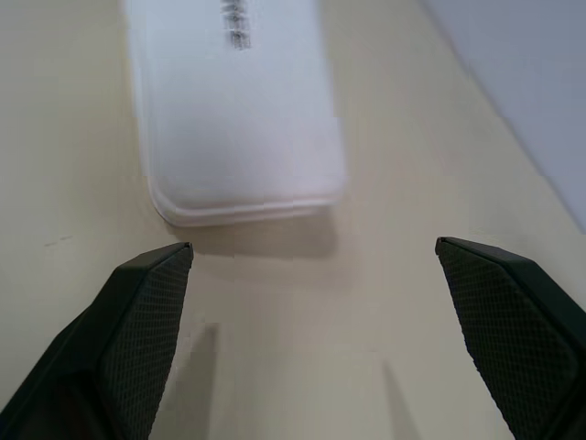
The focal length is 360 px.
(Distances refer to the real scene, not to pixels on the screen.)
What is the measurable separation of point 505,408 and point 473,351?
0.045ft

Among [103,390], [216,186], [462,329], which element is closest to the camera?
[103,390]

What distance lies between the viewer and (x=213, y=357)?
129 mm

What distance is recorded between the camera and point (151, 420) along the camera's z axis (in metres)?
0.070

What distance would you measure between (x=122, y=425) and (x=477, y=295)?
0.248ft

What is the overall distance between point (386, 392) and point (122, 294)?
141 millimetres

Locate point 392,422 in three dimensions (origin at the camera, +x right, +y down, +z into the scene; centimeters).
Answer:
(4.7, 9.1, 16.0)

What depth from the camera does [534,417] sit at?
0.210 ft

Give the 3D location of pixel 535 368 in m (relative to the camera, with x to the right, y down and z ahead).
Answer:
(0.044, 0.026, 0.063)

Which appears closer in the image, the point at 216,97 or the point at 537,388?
the point at 537,388

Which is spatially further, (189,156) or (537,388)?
(189,156)

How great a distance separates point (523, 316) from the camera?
0.066m

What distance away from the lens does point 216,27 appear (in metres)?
0.131

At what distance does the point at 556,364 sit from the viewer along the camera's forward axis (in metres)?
0.058

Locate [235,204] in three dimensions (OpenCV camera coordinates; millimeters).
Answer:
(-18, -5, 126)

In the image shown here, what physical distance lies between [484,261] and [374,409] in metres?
0.111

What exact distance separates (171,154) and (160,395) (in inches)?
2.94

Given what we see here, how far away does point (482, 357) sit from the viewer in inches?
3.12

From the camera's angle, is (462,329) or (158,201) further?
(158,201)

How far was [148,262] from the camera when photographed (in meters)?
0.077

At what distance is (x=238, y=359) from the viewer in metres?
0.133

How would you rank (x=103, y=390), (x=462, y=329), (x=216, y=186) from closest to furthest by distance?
(x=103, y=390) → (x=462, y=329) → (x=216, y=186)

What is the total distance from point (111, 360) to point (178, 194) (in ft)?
0.232
